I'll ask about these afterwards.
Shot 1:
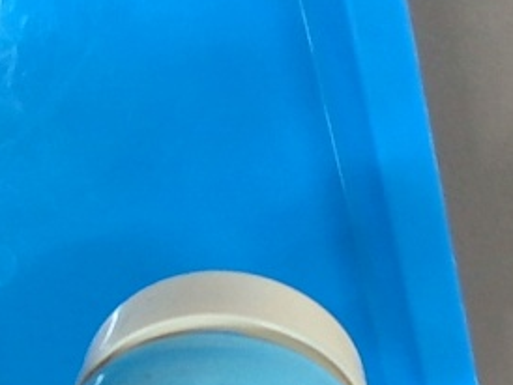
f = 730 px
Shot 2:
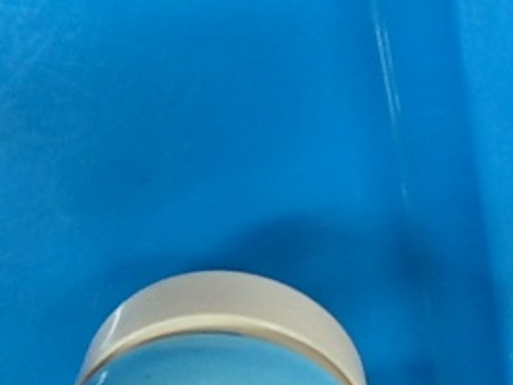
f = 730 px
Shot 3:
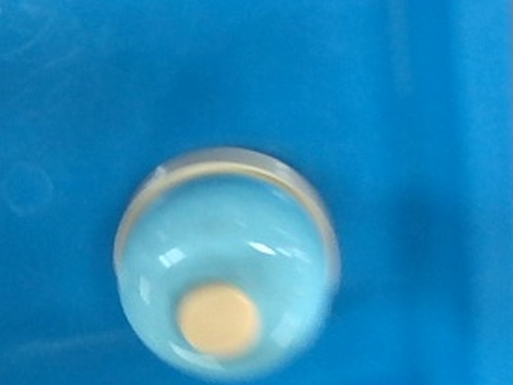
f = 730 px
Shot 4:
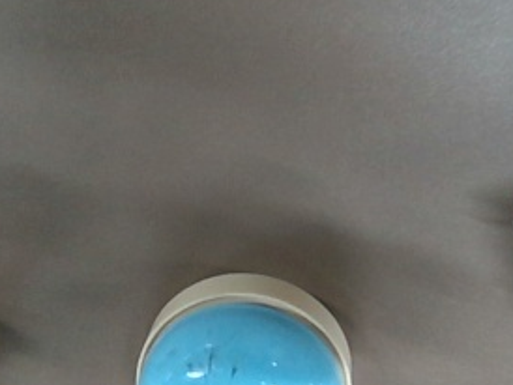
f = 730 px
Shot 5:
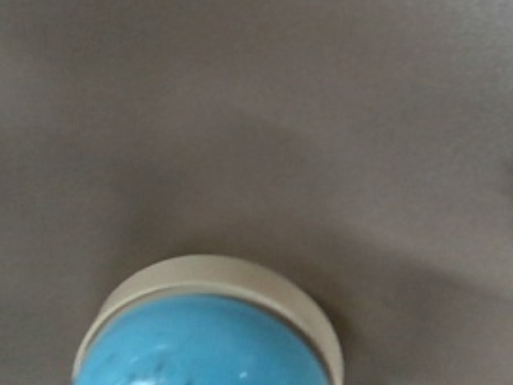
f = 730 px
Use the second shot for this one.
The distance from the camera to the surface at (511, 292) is 0.132 metres.
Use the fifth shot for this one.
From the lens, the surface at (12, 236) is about 0.172 metres away.
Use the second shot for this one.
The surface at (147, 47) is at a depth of 0.148 metres.
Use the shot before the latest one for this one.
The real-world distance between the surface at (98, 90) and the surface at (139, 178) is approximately 0.027 metres.
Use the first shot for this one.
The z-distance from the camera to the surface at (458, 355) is 0.199 metres.
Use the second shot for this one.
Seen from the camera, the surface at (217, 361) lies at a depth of 0.120 metres.
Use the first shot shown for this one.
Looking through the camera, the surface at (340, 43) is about 0.191 metres away.
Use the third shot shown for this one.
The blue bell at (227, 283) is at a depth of 0.180 metres.
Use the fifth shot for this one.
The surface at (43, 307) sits 0.178 metres from the camera.
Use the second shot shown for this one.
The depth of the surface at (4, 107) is 0.153 metres.
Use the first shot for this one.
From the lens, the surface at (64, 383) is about 0.241 metres away.
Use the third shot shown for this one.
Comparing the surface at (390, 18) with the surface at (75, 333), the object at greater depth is the surface at (75, 333).
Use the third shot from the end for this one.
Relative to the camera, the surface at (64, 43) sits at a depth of 0.198 metres.
